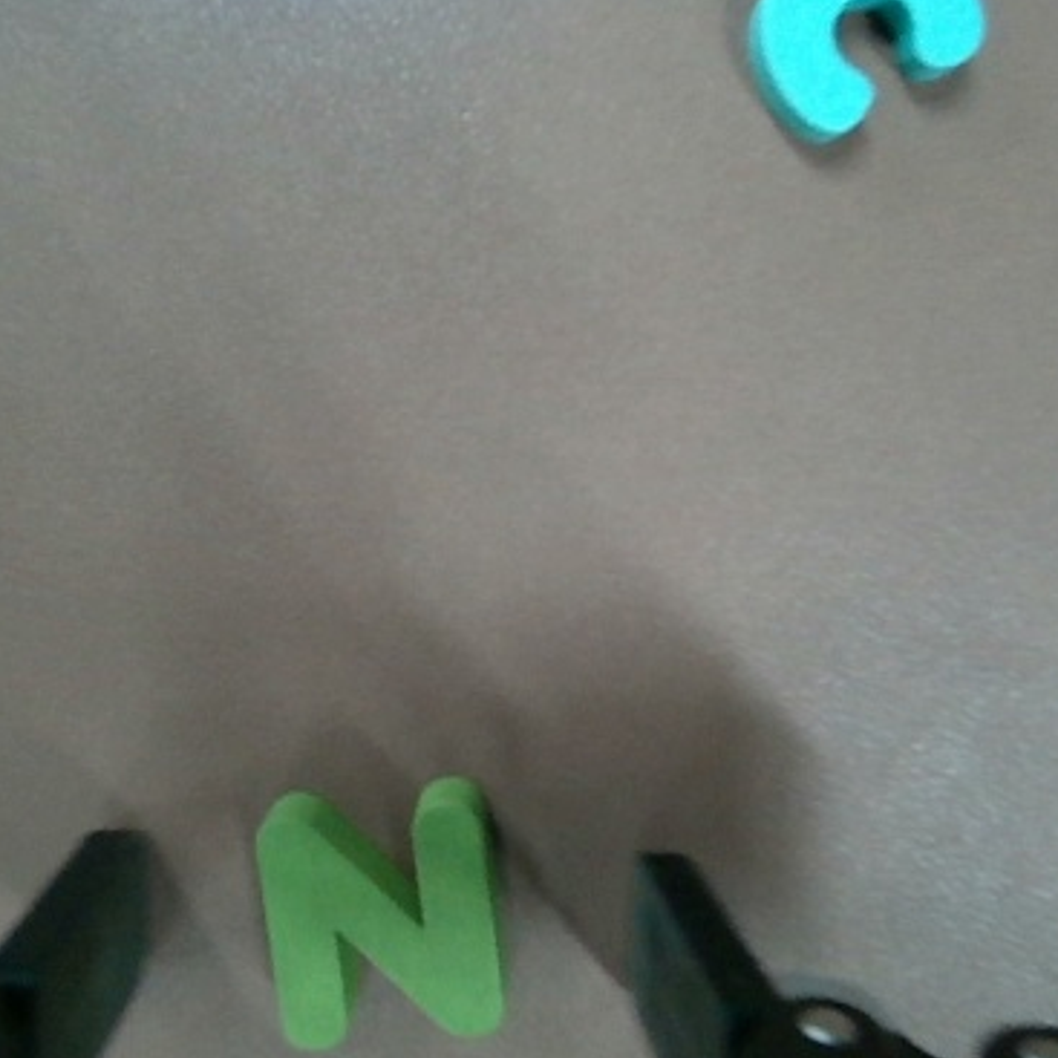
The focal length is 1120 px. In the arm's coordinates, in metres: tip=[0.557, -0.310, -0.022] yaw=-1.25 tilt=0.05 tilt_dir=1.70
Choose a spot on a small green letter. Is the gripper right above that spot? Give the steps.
Small green letter: at (344, 906)
Where the gripper would land: (388, 916)
Gap right in the picture ≈ -0.003 m
Gap up in the picture ≈ 0.011 m
Picture right, in the arm's axes = (cos(yaw), sin(yaw)) = (cos(-1.25), sin(-1.25)) = (0.315, -0.949)
Picture up, in the arm's axes = (-sin(yaw), cos(yaw)) = (0.949, 0.315)
Move = gap right × picture right + gap up × picture up = -0.003 × (0.315, -0.949) + 0.011 × (0.949, 0.315) = (0.009, 0.006) m
Goal = tip + move = (0.557, -0.310) + (0.009, 0.006) = (0.566, -0.304) m
Length of the move = √(0.009² + 0.006²) = 0.011 m
Lined up (within 0.02 m)? 0.011 < 0.02, so yes
